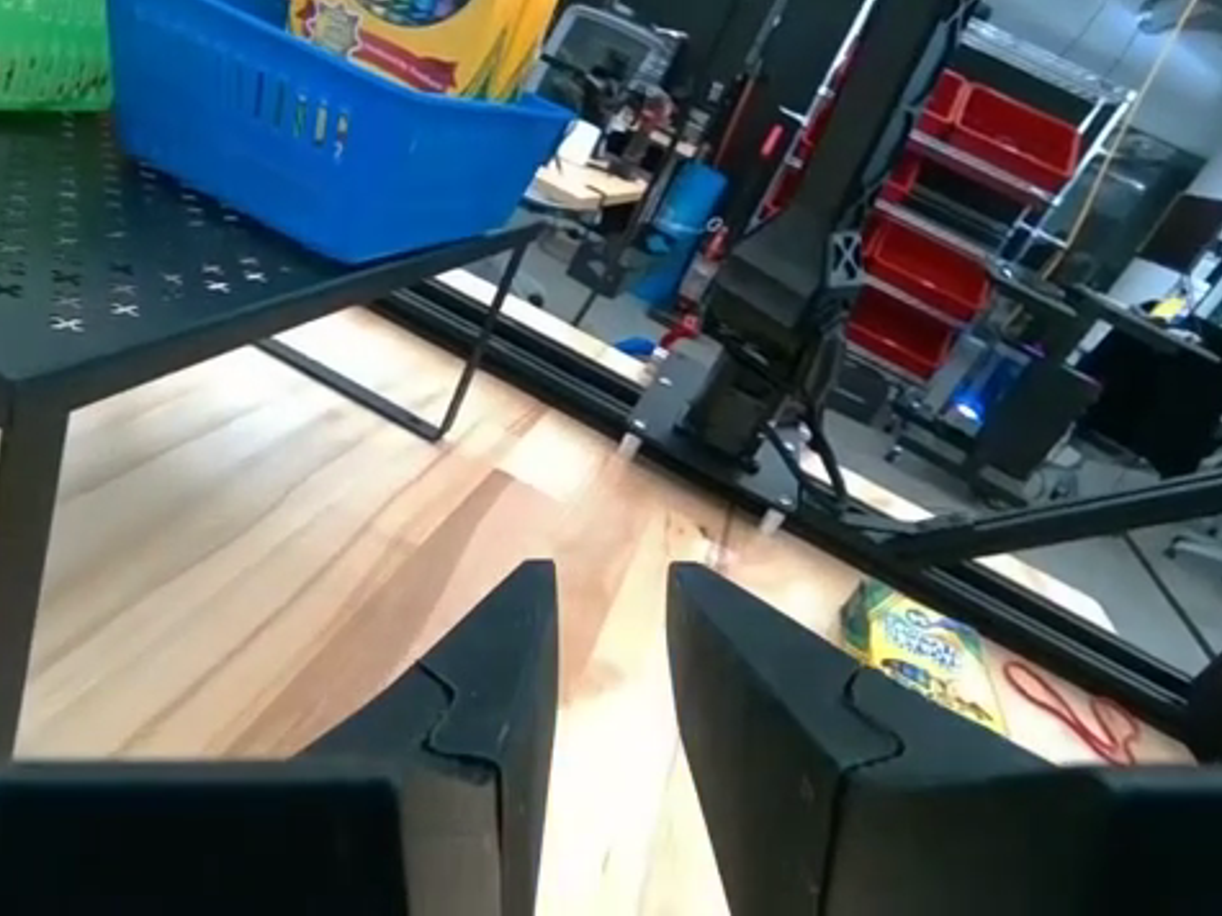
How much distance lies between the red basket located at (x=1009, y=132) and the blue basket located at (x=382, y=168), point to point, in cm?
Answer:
It's about 411.9 cm.
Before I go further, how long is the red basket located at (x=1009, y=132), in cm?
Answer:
Estimated 50.5 cm.
